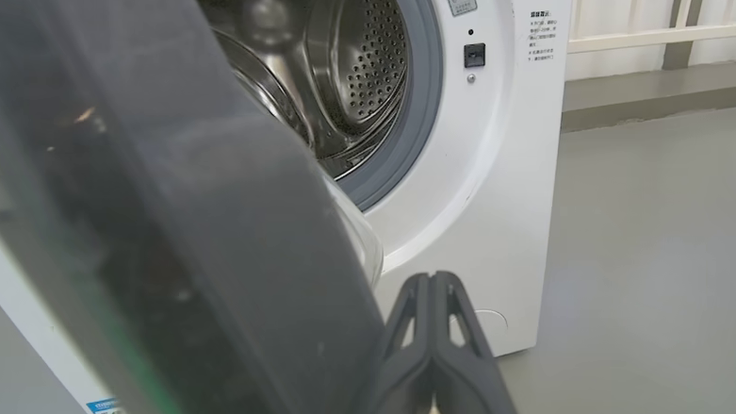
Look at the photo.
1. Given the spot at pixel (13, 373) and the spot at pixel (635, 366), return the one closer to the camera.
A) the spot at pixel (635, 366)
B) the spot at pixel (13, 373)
A)
